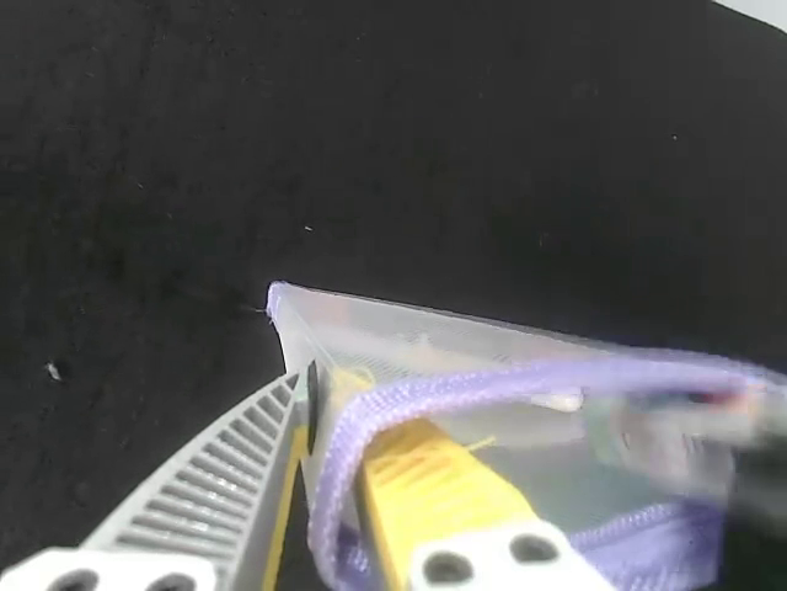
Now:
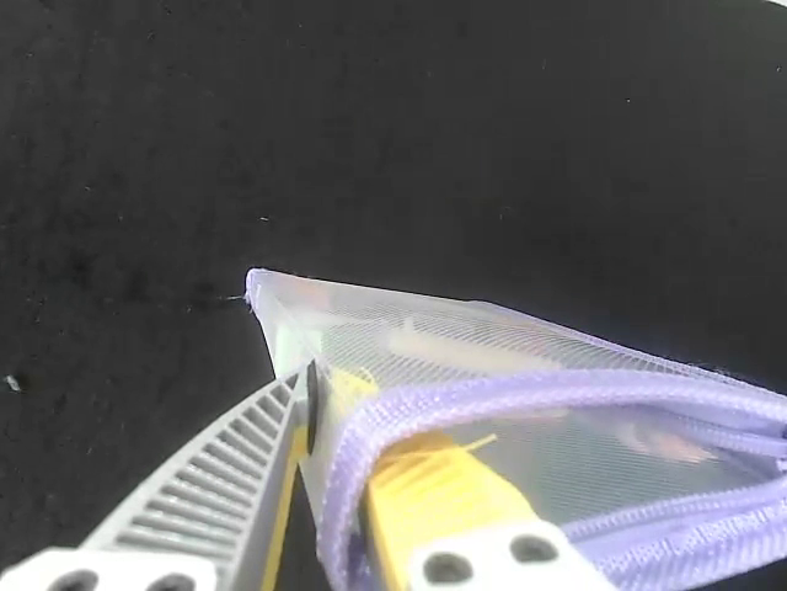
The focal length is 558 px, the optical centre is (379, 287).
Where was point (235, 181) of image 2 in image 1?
[283, 189]
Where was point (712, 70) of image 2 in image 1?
[770, 110]
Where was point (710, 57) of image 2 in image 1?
[769, 96]
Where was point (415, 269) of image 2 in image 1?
[452, 289]
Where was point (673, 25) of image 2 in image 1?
[734, 60]
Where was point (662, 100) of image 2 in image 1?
[716, 136]
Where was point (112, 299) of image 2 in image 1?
[155, 297]
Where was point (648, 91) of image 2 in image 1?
[703, 127]
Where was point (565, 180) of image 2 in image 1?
[611, 211]
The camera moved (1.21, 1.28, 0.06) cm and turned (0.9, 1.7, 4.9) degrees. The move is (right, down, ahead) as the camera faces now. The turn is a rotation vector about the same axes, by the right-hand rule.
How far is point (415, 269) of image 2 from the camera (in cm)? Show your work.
Same point in image 1: (452, 289)
Lens distortion: small
Without the rotation = (452, 289) rotated by (-0.9, -1.7, -4.9) degrees = (436, 292)
Shift in y = 292 − 269 = 23 px
Pixels from centre = 292 − 287 = 5 px
Depth = (focal length × move down − pixels from centre × move ahead) ÷ shift = (558 × 1.28 − 5 × 0.06) ÷ 23 = (714.24 − 0.3) ÷ 23 = 713.94 ÷ 23 = 31.0 cm
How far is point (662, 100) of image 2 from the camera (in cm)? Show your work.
Same point in image 1: (716, 136)
Lens distortion: small
Without the rotation = (716, 136) rotated by (-0.9, -1.7, -4.9) degrees = (679, 121)
Shift in y = 121 − 100 = 21 px
Pixels from centre = 121 − 287 = -166 px
Depth = (focal length × move down − pixels from centre × move ahead) ÷ shift = (558 × 1.28 − (-166) × 0.06) ÷ 21 = (714.24 − (-9.96)) ÷ 21 = 724.2 ÷ 21 = 34.5 cm
